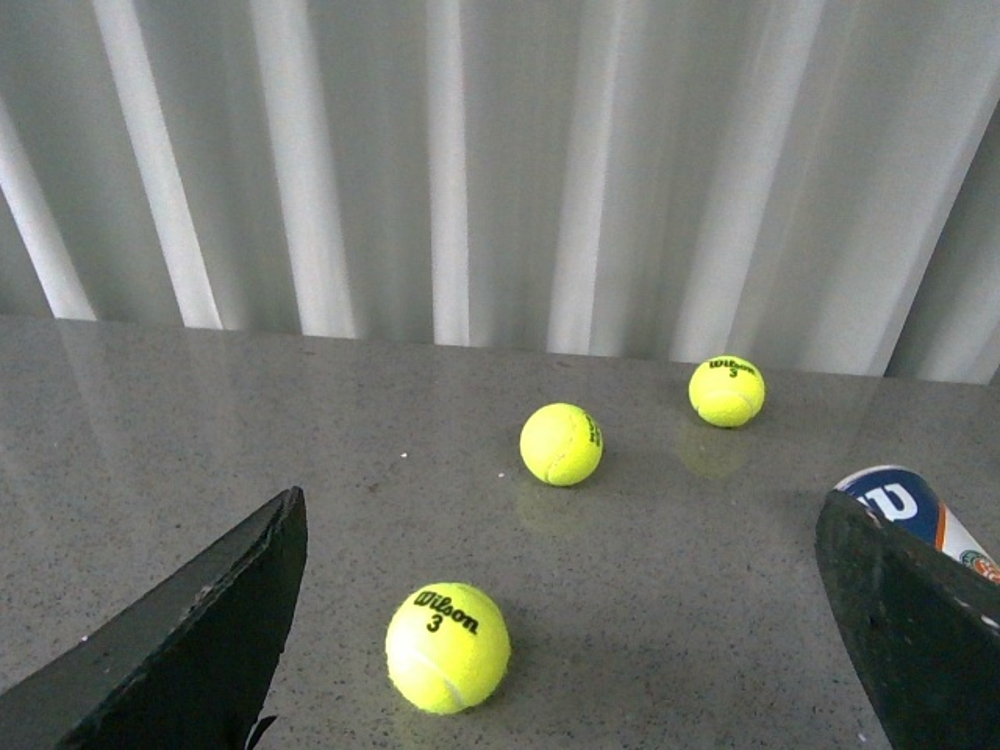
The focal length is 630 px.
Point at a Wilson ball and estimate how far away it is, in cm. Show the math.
Location: (447, 646)
Opposite edges: (448, 583), (448, 714)
Apparent span = 714 − 583 = 131 px
True span ≈ 6.6 cm
Depth = focal length × true span / apparent span = 630 × 6.6 / 131 = 31.7 cm
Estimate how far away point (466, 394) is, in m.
0.629
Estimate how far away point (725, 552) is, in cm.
46.4
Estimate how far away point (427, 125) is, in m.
0.600
